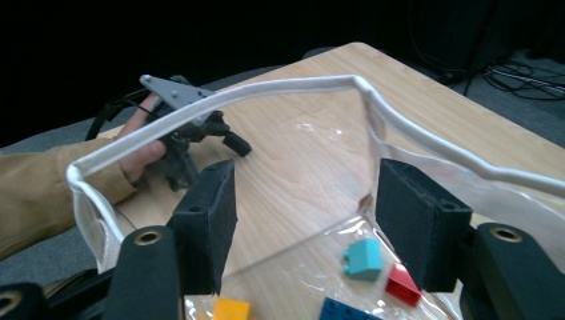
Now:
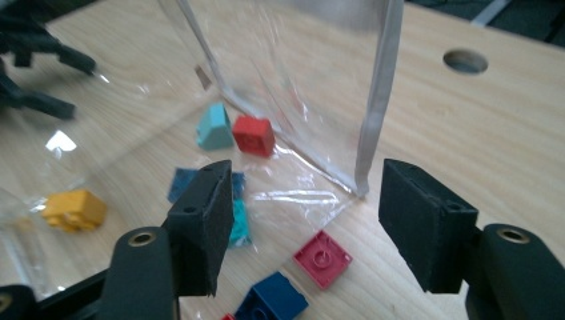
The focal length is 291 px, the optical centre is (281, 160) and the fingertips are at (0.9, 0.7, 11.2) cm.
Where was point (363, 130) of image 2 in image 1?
out of view
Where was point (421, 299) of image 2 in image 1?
out of view
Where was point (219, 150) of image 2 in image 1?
[361, 281]
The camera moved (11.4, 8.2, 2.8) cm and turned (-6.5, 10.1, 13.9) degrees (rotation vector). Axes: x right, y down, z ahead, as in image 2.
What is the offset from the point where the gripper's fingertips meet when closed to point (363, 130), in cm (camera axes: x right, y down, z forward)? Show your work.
Same point in image 1: out of view, so can't triangulate
Depth ≈ 17.1 cm
Right of the camera = (x − centre x) × depth ÷ focal length = (363 − 281) × 17.1 ÷ 291 = 4.8 cm
Down from the camera = (y − centre y) × depth ÷ focal length = (130 − 160) × 17.1 ÷ 291 = -1.8 cm
From the fingertips = (right, down, depth) − fingertips = (4.8, -1.8, 17.1) − (0.9, 0.7, 11.2) = (3.9, -2.5, 5.9) cm
Between the fingers? no
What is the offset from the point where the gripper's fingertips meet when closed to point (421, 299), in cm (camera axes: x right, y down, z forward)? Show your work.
Same point in image 1: out of view, so can't triangulate
Depth ≈ 20.2 cm
Right of the camera ≈ 9.8 cm
Down from the camera ≈ 9.8 cm
From the fingertips = (right, down, depth) − fingertips = (9.8, 9.8, 20.2) − (0.9, 0.7, 11.2) = (8.9, 9.1, 9.0) cm
Between the fingers? no
